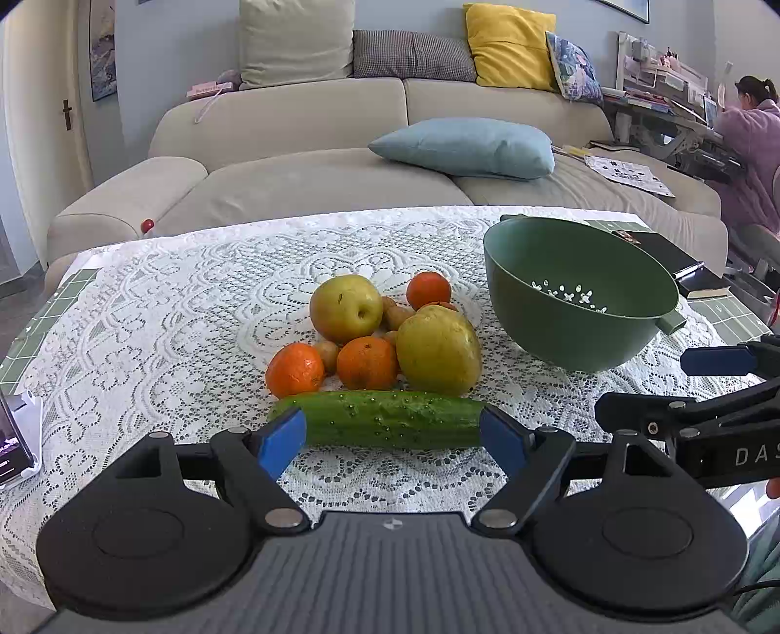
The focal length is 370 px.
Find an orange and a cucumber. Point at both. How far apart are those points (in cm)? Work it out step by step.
Orange: at (296, 370), depth ≈ 25.1 cm
Cucumber: at (361, 417), depth ≈ 22.1 cm
Gap in the image plane ≈ 5.5 cm
Depth gap = 25.1 − 22.1 = 3.0 cm
Total distance = √(gap in the image plane² + depth gap²) = √(5.5² + 3.0²) = 6.3 cm
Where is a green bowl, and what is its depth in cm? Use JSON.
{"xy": [532, 256], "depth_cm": 38.8}
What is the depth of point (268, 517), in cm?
6.0
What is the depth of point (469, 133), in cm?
77.5
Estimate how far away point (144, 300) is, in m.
0.400
